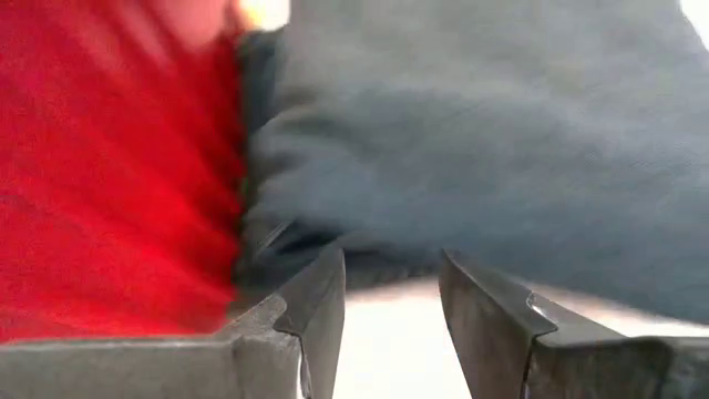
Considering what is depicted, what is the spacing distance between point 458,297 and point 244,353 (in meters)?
0.062

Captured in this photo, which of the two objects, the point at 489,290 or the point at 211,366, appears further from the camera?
the point at 489,290

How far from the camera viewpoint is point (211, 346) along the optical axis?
3.5 cm

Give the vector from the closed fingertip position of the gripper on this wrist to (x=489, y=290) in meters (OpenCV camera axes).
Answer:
(0.017, -0.001, -0.035)

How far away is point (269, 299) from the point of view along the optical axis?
7.2 centimetres

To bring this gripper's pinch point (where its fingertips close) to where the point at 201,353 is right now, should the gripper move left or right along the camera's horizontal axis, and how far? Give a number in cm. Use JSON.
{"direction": "left", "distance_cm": 2.6}

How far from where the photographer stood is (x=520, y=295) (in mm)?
72

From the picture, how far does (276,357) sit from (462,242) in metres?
0.126

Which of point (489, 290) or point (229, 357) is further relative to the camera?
point (489, 290)

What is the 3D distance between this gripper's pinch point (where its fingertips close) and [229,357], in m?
0.078

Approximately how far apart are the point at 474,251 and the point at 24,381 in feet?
0.490

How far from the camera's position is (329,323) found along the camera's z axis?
0.081 m

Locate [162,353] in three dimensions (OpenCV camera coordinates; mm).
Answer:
(-19, 15, 35)

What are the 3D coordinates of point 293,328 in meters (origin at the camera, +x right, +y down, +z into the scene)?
(-0.011, 0.021, 0.061)

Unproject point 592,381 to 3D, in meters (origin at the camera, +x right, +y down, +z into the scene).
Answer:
(0.030, 0.023, 0.045)

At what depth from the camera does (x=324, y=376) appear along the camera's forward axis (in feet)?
0.252

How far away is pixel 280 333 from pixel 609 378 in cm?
4.6

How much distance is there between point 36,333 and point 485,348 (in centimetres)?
12.2

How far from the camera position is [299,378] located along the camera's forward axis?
58 mm

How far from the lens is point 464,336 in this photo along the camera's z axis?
85mm

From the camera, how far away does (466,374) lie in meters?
0.085

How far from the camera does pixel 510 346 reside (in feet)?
0.211
